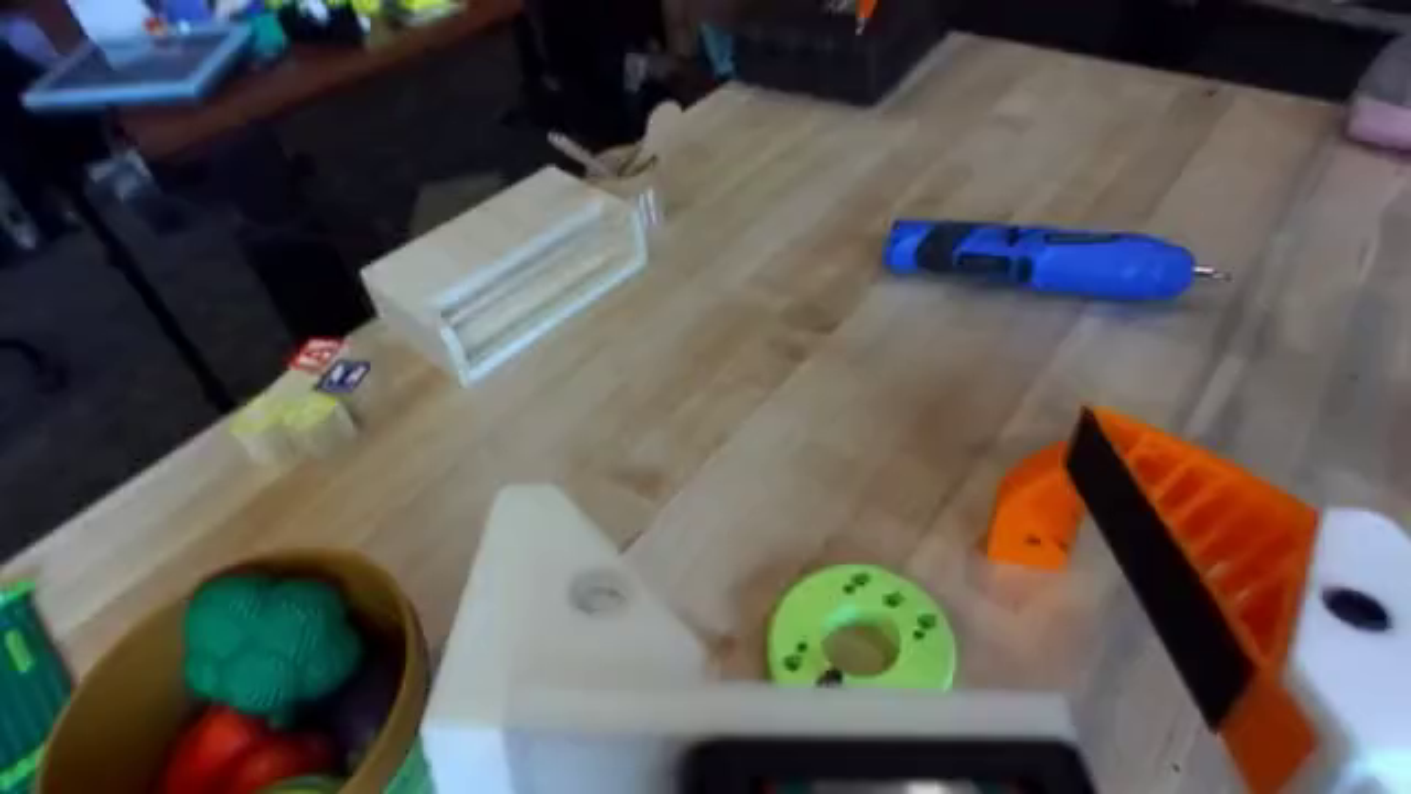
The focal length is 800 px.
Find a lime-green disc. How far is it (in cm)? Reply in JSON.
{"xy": [858, 629], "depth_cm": 41.4}
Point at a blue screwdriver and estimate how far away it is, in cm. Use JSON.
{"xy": [1037, 261], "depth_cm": 57.1}
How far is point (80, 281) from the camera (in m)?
2.513
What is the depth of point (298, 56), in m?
1.380
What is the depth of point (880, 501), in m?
0.478
